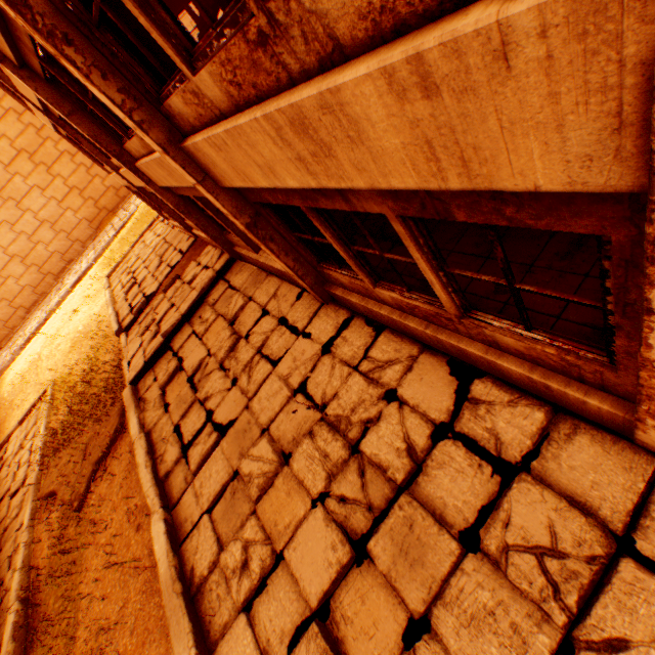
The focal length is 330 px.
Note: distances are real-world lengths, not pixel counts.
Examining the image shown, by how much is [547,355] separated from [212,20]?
3598 mm

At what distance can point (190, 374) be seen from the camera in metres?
8.13

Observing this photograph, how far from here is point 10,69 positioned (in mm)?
6387

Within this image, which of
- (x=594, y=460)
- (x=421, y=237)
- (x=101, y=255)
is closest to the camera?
(x=421, y=237)

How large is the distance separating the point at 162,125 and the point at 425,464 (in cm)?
513

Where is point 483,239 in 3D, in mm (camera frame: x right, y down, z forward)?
(2126, -1192, 4461)

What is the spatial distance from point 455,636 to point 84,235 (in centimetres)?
3948

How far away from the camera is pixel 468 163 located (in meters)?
1.48

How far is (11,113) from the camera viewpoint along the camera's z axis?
26.4 meters

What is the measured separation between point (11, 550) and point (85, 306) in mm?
13914

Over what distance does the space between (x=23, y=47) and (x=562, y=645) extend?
33.7ft

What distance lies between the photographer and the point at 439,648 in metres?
2.89

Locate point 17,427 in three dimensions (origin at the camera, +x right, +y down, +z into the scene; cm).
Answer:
(-1656, 534, 1752)

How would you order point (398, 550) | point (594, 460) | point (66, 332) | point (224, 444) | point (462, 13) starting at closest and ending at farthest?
point (462, 13) < point (594, 460) < point (398, 550) < point (224, 444) < point (66, 332)

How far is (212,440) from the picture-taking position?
625cm

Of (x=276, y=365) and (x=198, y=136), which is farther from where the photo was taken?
(x=276, y=365)

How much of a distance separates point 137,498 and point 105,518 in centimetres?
124

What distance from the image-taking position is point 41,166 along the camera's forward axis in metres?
28.4

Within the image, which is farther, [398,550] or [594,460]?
[398,550]

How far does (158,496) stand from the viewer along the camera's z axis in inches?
244

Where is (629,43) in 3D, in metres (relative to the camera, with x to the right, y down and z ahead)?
(0.76, -0.72, 0.83)

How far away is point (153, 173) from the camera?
7.21 m

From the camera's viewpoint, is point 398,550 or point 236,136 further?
point 398,550
